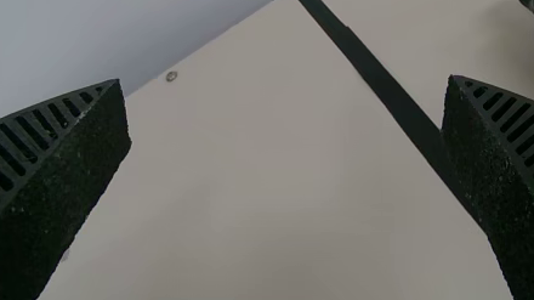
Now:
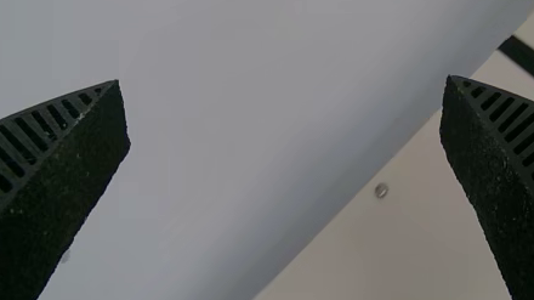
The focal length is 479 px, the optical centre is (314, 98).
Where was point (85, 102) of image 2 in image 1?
on the gripper
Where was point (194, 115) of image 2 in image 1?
out of view
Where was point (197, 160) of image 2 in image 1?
[17, 9]
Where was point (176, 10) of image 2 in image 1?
out of view
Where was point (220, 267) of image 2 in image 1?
hidden
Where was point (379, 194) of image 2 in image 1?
[170, 81]
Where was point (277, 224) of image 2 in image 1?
hidden
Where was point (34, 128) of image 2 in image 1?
on the gripper
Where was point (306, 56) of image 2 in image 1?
out of view
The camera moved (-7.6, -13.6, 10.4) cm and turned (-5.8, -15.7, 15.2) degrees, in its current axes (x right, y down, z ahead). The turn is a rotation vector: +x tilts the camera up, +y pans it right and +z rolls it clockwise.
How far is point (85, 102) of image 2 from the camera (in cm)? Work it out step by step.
In image 1: it moves with the camera, so can't triangulate
Depth ≈ 10.5 cm
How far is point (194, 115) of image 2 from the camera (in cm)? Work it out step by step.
In image 1: out of view, so can't triangulate
Depth ≈ 40.8 cm
